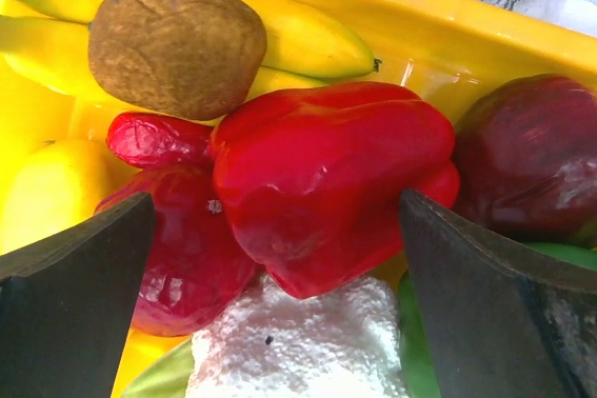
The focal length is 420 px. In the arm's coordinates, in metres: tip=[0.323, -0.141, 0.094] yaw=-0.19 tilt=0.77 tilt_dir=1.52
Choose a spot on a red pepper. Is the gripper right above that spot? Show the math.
Red pepper: pixel (315, 163)
Where the gripper would land: (276, 202)
Gap right in the picture ~ 0.015 m
Gap up in the picture ~ 0.016 m
Picture right, in the arm's axes = (cos(yaw), sin(yaw)) = (cos(-0.19), sin(-0.19)) = (0.982, -0.189)
Picture up, in the arm's axes = (-sin(yaw), cos(yaw)) = (0.189, 0.982)
Move = gap right * picture right + gap up * picture up = 0.015 * (0.982, -0.189) + 0.016 * (0.189, 0.982) = (0.018, 0.013) m
Target = tip + move = (0.323, -0.141) + (0.018, 0.013) = (0.341, -0.128) m
Distance to move = sqrt(0.018**2 + 0.013**2) = 0.022 m
Lined up (within 0.02 m)? 0.022 >= 0.02, so no
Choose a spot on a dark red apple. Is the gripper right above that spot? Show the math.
Dark red apple: pixel (541, 150)
Where the gripper would land: (276, 202)
Gap right in the picture ~ 0.093 m
Gap up in the picture ~ 0.018 m
Picture right, in the arm's axes = (cos(yaw), sin(yaw)) = (cos(-0.19), sin(-0.19)) = (0.982, -0.189)
Picture up, in the arm's axes = (-sin(yaw), cos(yaw)) = (0.189, 0.982)
Move = gap right * picture right + gap up * picture up = 0.093 * (0.982, -0.189) + 0.018 * (0.189, 0.982) = (0.095, 0.000) m
Target = tip + move = (0.323, -0.141) + (0.095, 0.000) = (0.418, -0.141) m
Distance to move = sqrt(0.095**2 + 0.000**2) = 0.095 m
Lined up (within 0.02 m)? 0.095 >= 0.02, so no
